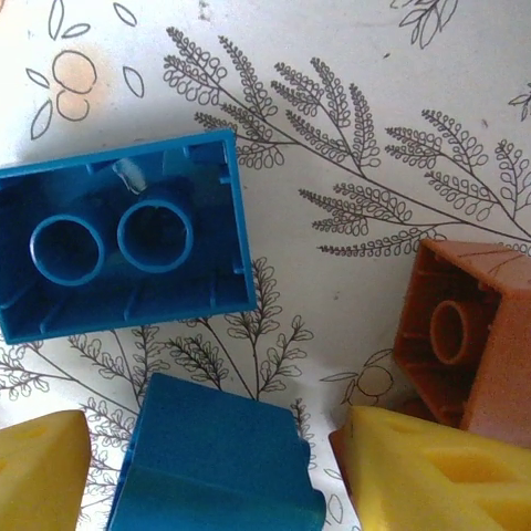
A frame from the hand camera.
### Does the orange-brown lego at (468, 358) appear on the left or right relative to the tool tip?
Right

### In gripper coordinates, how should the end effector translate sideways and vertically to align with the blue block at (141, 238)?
Left 0.6in, then up 1.6in

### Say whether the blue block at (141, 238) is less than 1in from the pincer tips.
No

